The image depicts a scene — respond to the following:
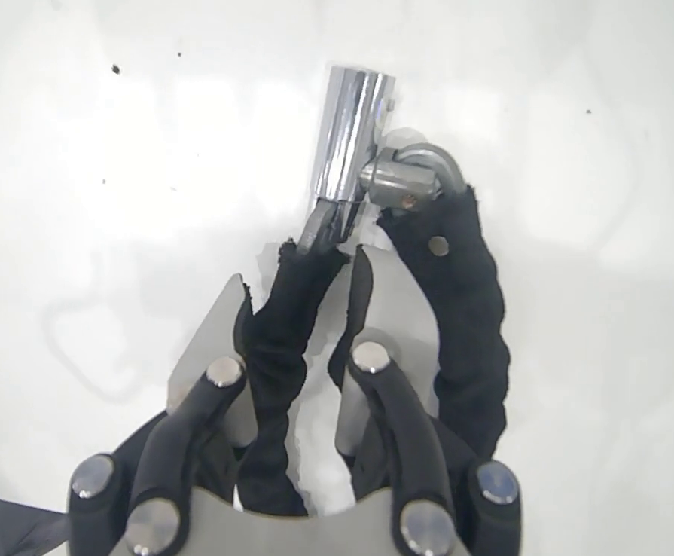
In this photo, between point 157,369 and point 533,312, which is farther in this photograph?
point 157,369

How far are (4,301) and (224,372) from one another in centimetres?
15.1

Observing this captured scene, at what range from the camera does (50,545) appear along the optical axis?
616 millimetres

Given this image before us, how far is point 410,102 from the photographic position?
0.370 ft

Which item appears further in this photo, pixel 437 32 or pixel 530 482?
pixel 530 482

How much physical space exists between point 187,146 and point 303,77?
0.148 ft

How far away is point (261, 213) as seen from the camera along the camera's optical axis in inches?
5.11

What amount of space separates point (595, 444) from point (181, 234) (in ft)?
0.70

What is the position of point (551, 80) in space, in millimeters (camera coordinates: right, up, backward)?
(63, 58, -110)

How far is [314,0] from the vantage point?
10.1 centimetres

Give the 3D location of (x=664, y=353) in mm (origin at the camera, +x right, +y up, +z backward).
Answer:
(134, -31, -154)

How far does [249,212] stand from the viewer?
13.0 centimetres

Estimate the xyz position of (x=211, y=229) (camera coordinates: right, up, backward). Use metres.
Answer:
(-0.047, 0.018, -0.133)

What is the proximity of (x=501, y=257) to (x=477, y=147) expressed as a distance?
41 millimetres

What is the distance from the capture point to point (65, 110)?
0.11m

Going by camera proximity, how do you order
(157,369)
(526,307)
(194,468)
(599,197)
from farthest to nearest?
(157,369) → (526,307) → (599,197) → (194,468)

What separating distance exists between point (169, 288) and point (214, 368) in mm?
81

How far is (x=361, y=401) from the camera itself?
74 mm

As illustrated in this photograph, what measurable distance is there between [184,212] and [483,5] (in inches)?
4.45

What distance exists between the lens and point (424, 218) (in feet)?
0.40

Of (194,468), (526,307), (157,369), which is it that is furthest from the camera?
(157,369)

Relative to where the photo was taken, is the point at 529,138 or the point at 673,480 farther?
the point at 673,480

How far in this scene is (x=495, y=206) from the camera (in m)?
0.13
